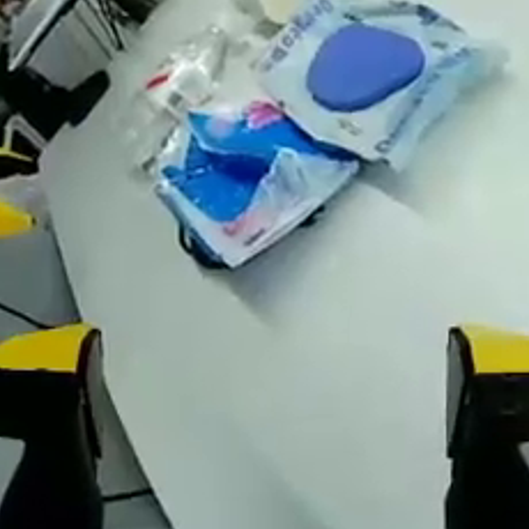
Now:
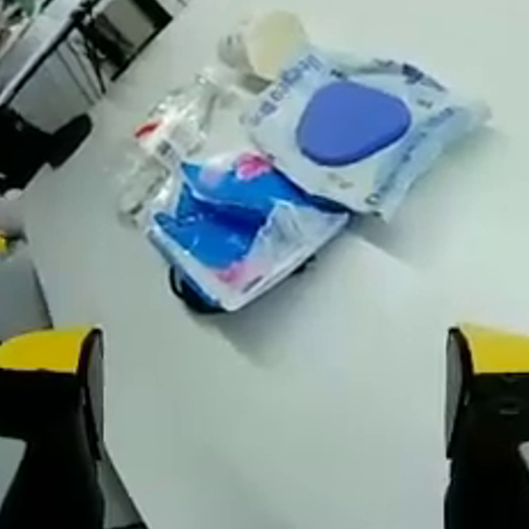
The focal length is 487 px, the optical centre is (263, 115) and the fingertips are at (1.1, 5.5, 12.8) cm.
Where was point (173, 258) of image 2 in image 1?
[181, 213]
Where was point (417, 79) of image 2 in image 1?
[432, 20]
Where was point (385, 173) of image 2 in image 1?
[396, 118]
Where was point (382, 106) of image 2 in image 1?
[396, 48]
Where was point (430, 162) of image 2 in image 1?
[444, 106]
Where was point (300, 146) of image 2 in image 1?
[310, 91]
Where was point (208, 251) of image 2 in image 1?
[215, 204]
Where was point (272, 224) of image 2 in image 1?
[276, 173]
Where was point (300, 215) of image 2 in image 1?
[305, 163]
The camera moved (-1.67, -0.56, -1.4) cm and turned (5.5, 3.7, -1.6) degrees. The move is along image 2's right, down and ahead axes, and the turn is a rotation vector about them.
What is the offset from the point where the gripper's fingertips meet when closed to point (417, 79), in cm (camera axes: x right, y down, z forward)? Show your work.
Same point in image 1: (432, 20)
Lens distortion: too large to triangulate
Depth ≈ 35.1 cm
Right of the camera ≈ 11.5 cm
Down from the camera ≈ -2.7 cm
From the fingertips = (right, down, depth) − fingertips = (11.5, -2.7, 35.1) − (1.1, 5.5, 12.8) = (10.4, -8.2, 22.3) cm
Is that point where the fingertips would close? no
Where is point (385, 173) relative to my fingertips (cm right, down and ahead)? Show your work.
Same point in image 1: (396, 118)
Lens distortion: small
With the camera's turn undone = (396, 118) rotated by (-5.5, -3.7, 1.6) degrees = (363, 168)
Shift in x = 363 − 385 = -22 px
Pixels from centre = 363 − 263 = 100 px
Depth = (focal length × move right − pixels from centre × move ahead) ÷ shift = (487 × (-1.67) − 100 × (-1.4)) ÷ (-22) = (-813.29 − (-140)) ÷ (-22) = -673.29 ÷ (-22) = 30.6 cm
Right of the camera ≈ 7.9 cm
Down from the camera ≈ 3.8 cm
From the fingertips = (right, down, depth) − fingertips = (7.9, 3.8, 30.6) − (1.1, 5.5, 12.8) = (6.8, -1.7, 17.8) cm
Is that point where the fingertips would close? no
